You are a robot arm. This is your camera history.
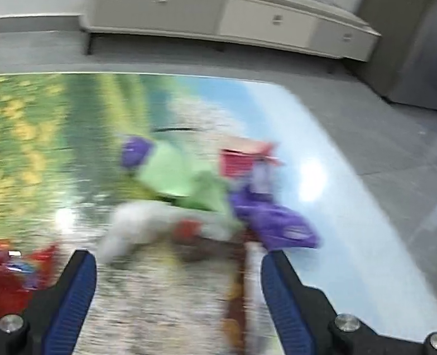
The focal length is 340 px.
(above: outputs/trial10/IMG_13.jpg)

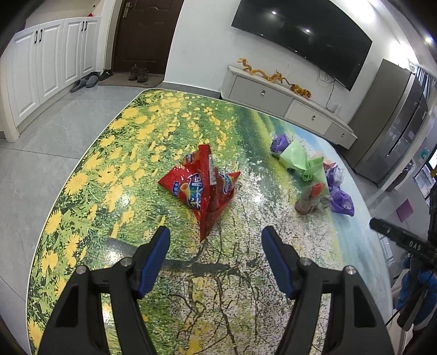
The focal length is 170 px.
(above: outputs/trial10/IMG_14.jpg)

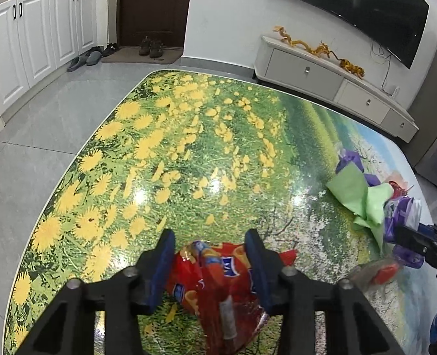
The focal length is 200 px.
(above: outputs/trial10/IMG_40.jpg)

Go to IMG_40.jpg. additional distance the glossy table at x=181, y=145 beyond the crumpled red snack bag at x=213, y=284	11 centimetres
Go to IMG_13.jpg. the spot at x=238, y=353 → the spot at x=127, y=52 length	154 centimetres
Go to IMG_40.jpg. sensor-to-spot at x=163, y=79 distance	29 centimetres
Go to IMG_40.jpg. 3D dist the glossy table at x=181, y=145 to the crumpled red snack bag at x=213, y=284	14 centimetres
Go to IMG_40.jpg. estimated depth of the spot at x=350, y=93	122 centimetres
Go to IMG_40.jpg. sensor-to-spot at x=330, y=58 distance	120 centimetres
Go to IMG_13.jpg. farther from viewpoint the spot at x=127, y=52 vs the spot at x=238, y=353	the spot at x=127, y=52
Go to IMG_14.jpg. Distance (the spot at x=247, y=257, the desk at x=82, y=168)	22 centimetres
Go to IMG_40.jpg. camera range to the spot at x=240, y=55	141 centimetres
